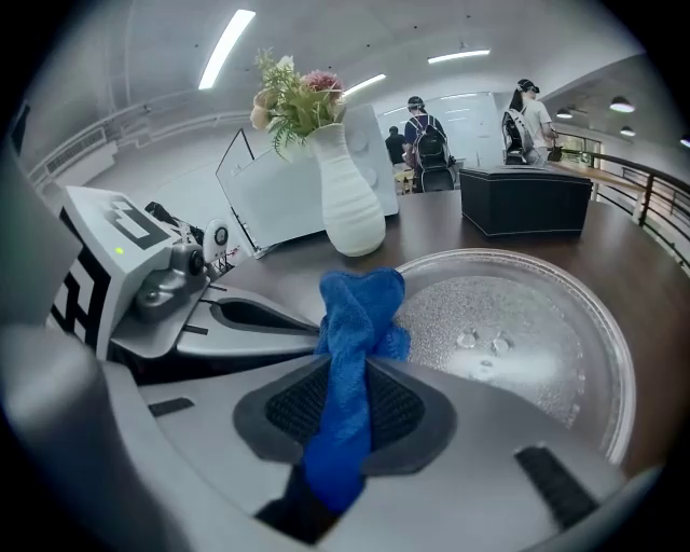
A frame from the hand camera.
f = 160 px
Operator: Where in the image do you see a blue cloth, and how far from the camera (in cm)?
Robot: (356, 314), 10.9 cm
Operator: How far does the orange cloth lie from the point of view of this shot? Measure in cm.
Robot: Not in frame
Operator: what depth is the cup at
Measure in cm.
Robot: Cup not visible
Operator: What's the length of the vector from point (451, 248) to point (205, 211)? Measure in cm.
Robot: 356.5
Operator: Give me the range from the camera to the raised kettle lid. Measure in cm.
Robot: No raised kettle lid in this image
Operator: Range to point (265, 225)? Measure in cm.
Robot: 45.4
